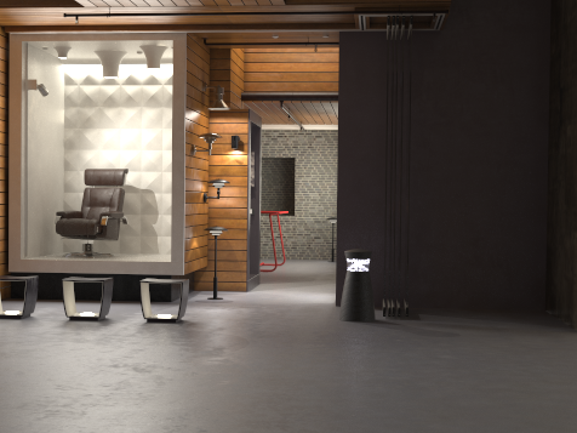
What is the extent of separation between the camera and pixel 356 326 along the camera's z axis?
32.7 ft

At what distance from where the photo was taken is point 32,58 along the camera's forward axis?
40.5ft

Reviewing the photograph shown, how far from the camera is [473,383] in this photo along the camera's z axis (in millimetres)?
6912

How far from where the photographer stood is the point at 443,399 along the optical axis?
250 inches

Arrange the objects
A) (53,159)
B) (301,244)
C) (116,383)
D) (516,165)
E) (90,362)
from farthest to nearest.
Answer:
(301,244) → (53,159) → (516,165) → (90,362) → (116,383)

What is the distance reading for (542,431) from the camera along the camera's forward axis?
5.51 m

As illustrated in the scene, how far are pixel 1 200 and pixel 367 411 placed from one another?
23.3ft

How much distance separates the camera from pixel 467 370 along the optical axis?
7461 millimetres

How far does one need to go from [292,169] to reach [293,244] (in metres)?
1.78

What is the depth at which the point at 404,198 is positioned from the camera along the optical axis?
1181 centimetres

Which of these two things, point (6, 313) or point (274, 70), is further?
point (274, 70)

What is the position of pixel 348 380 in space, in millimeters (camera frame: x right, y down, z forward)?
(388, 1063, 6975)

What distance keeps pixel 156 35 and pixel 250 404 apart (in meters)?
6.65

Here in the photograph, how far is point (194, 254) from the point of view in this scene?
12585 millimetres

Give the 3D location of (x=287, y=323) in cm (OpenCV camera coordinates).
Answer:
(-1, 101, 1018)

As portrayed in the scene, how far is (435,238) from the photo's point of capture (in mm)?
11795

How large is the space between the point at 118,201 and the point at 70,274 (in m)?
1.30

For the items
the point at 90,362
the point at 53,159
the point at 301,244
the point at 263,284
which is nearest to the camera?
the point at 90,362

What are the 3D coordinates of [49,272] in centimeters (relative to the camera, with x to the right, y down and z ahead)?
(-270, 63, 1200)

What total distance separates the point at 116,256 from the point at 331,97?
3.74 metres

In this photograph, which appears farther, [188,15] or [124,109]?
[124,109]

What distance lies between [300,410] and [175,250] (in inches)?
241
